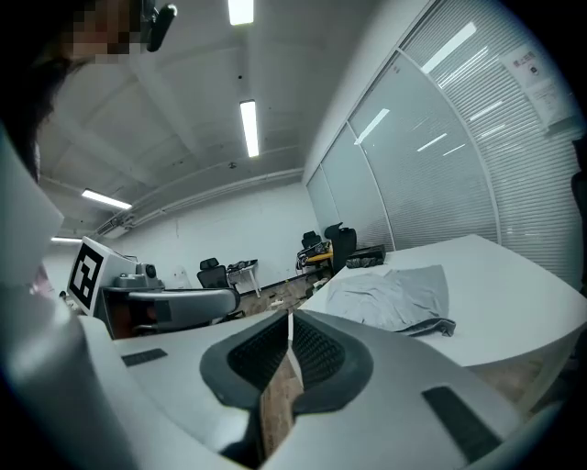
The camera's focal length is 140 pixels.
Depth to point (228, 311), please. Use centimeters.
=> It's 11.5 cm away.
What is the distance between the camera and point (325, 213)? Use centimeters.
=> Around 297.0 cm.
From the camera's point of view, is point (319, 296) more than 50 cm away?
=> yes
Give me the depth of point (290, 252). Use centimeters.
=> Around 351.3 cm.
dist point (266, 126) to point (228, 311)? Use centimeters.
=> 346.2 cm
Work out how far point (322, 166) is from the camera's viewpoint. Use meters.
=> 2.457 m or so.
